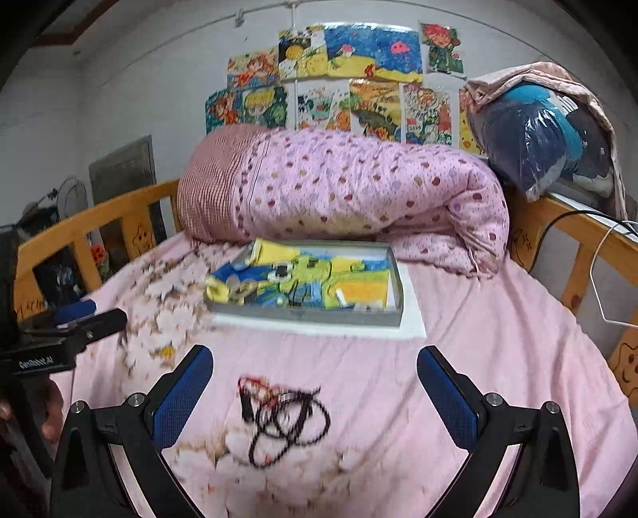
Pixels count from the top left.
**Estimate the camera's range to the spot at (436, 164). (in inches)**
17.0 in

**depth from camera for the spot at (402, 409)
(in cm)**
23.9 cm

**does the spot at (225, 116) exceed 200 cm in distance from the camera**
no

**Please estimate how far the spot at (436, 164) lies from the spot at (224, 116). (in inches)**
47.3 in

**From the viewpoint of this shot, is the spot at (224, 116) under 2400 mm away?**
yes

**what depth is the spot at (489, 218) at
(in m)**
0.422 m

